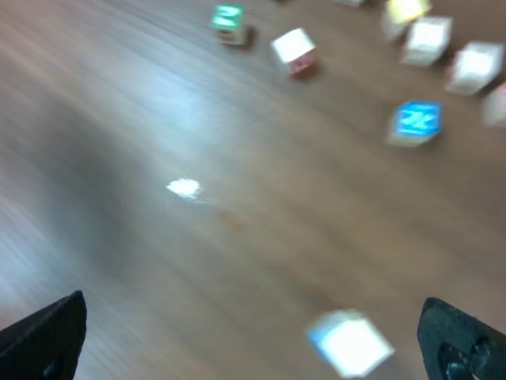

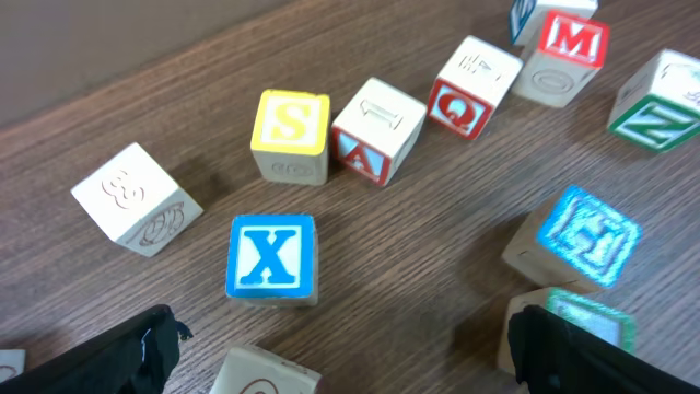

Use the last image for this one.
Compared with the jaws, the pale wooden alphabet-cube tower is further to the left in the image.
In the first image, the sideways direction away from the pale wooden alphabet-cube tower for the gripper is left.
